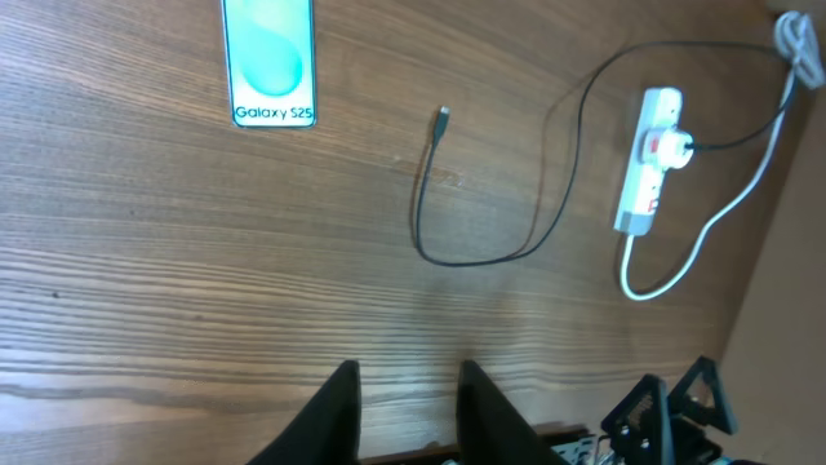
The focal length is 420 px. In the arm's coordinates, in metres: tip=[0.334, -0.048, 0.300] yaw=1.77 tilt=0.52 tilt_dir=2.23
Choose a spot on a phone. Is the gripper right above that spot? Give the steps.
Phone: pixel (267, 25)
Where the gripper would land: (250, 197)
Error right in the picture ≈ 0.024 m
Error up in the picture ≈ 0.142 m
Picture right, in the arm's axes = (cos(yaw), sin(yaw)) = (cos(1.77), sin(1.77)) = (-0.198, 0.980)
Picture up, in the arm's axes = (-sin(yaw), cos(yaw)) = (-0.980, -0.198)
Move = error right × picture right + error up × picture up = 0.024 × (-0.198, 0.980) + 0.142 × (-0.980, -0.198) = (-0.144, -0.005) m
New position = tip + move = (0.334, -0.048) + (-0.144, -0.005) = (0.190, -0.053) m
Distance to move = √((-0.144)² + (-0.005)²) = 0.144 m
Lined up (within 0.02 m)? 0.144 ≥ 0.02, so no
